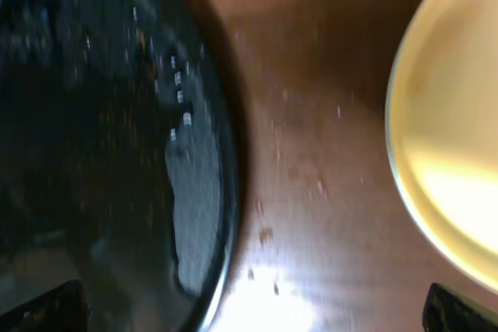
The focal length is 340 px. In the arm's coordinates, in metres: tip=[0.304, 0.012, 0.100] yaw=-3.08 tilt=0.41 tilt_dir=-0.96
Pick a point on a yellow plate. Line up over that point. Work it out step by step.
Yellow plate: pixel (489, 109)
Spot straight below the gripper: (294, 231)
Gap right in the image ~ 0.099 m
Gap up in the image ~ 0.069 m
Image right, in the arm's axes = (cos(yaw), sin(yaw)) = (cos(-3.08), sin(-3.08)) = (-0.998, -0.062)
Image up, in the arm's axes = (-sin(yaw), cos(yaw)) = (0.062, -0.998)
Move = gap right * image right + gap up * image up = 0.099 * (-0.998, -0.062) + 0.069 * (0.062, -0.998) = (-0.095, -0.075) m
New position = tip + move = (0.304, 0.012) + (-0.095, -0.075) = (0.209, -0.063) m
Length of the move = sqrt((-0.095)**2 + (-0.075)**2) = 0.121 m
Lined up before the move (within 0.02 m)? 0.121 >= 0.02, so no
